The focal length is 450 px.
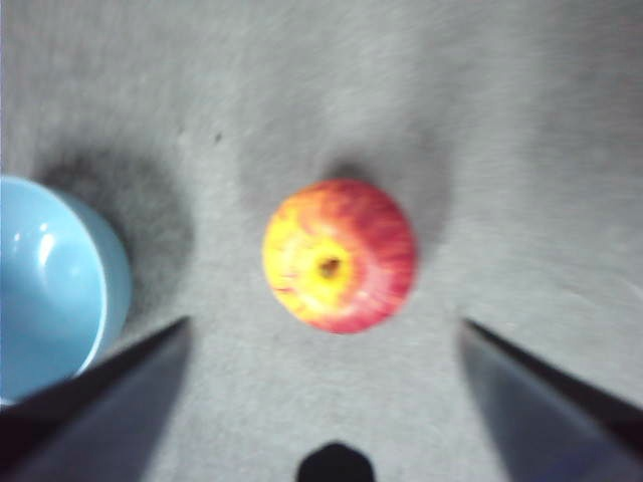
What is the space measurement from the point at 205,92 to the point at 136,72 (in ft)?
0.154

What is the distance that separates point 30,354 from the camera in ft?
0.906

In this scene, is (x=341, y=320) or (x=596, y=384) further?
(x=596, y=384)

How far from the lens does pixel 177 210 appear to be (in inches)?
10.98

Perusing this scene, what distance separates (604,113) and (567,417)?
0.209 m

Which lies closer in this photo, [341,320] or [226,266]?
[341,320]

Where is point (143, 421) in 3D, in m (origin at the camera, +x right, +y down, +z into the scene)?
(-0.037, 0.036, 0.091)

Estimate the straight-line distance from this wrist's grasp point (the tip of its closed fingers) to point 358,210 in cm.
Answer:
8.3

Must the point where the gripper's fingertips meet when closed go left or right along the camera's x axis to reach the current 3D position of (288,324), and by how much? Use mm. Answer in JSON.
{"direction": "left", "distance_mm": 24}

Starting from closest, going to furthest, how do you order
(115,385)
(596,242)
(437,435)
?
1. (115,385)
2. (596,242)
3. (437,435)

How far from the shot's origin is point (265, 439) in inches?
10.95

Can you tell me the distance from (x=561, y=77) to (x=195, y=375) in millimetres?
232

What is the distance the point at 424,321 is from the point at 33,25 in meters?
0.306

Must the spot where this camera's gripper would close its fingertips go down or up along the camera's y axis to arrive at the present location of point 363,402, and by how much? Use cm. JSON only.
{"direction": "down", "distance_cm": 7.0}

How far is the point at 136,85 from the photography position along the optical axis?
279mm

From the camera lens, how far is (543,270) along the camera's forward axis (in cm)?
24.5

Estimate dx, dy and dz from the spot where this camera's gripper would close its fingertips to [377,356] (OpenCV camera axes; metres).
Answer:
(0.028, 0.042, 0.130)

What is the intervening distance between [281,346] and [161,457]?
7.06 inches

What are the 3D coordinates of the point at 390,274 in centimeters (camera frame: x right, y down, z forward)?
(2.7, 1.6, 20.3)

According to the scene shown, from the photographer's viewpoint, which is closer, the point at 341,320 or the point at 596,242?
the point at 341,320

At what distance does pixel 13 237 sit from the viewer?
28.7cm

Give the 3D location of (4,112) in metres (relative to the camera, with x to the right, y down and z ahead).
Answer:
(-0.212, -0.083, 0.296)

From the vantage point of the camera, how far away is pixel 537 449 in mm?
83

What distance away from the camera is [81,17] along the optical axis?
0.927ft

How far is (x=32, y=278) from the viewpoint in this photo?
29.6 cm

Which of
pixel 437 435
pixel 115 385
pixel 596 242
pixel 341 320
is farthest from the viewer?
pixel 437 435

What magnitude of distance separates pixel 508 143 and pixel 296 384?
0.183 m
